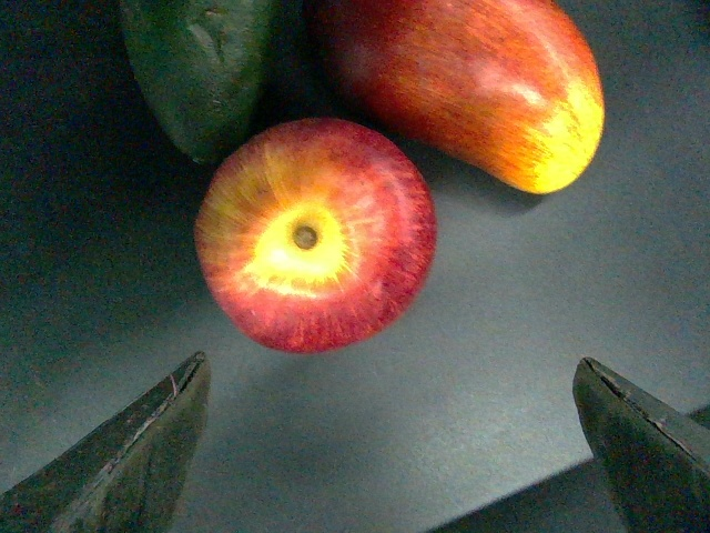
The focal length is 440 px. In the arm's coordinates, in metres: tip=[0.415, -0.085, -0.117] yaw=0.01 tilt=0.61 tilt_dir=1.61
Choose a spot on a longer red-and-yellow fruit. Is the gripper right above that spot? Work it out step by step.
Longer red-and-yellow fruit: pixel (466, 78)
Spot straight below the gripper: (375, 339)
Error right in the image ≈ 0.026 m
Error up in the image ≈ 0.090 m
Image right, in the arm's axes = (cos(yaw), sin(yaw)) = (cos(0.01), sin(0.01)) = (1.000, 0.010)
Image up, in the arm's axes = (-sin(yaw), cos(yaw)) = (-0.010, 1.000)
Move = error right × image right + error up × image up = 0.026 × (1.000, 0.010) + 0.090 × (-0.010, 1.000) = (0.025, 0.090) m
Target = tip + move = (0.415, -0.085) + (0.025, 0.090) = (0.440, 0.005) m
Distance to move = √(0.025² + 0.090²) = 0.093 m
Lined up (within 0.02 m)? 0.093 ≥ 0.02, so no
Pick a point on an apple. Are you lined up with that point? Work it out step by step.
Apple: pixel (316, 235)
Spot straight below the gripper: (375, 339)
Error right in the image ≈ -0.021 m
Error up in the image ≈ 0.035 m
Image right, in the arm's axes = (cos(yaw), sin(yaw)) = (cos(0.01), sin(0.01)) = (1.000, 0.010)
Image up, in the arm's axes = (-sin(yaw), cos(yaw)) = (-0.010, 1.000)
Move = error right × image right + error up × image up = -0.021 × (1.000, 0.010) + 0.035 × (-0.010, 1.000) = (-0.021, 0.035) m
Target = tip + move = (0.415, -0.085) + (-0.021, 0.035) = (0.394, -0.050) m
Distance to move = √((-0.021)² + 0.035²) = 0.041 m
Lined up (within 0.02 m)? 0.041 ≥ 0.02, so no
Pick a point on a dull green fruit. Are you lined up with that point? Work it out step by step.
Dull green fruit: pixel (201, 67)
Spot straight below the gripper: (375, 339)
Error right in the image ≈ -0.062 m
Error up in the image ≈ 0.094 m
Image right, in the arm's axes = (cos(yaw), sin(yaw)) = (cos(0.01), sin(0.01)) = (1.000, 0.010)
Image up, in the arm's axes = (-sin(yaw), cos(yaw)) = (-0.010, 1.000)
Move = error right × image right + error up × image up = -0.062 × (1.000, 0.010) + 0.094 × (-0.010, 1.000) = (-0.063, 0.093) m
Target = tip + move = (0.415, -0.085) + (-0.063, 0.093) = (0.352, 0.008) m
Distance to move = √((-0.063)² + 0.093²) = 0.112 m
Lined up (within 0.02 m)? 0.112 ≥ 0.02, so no
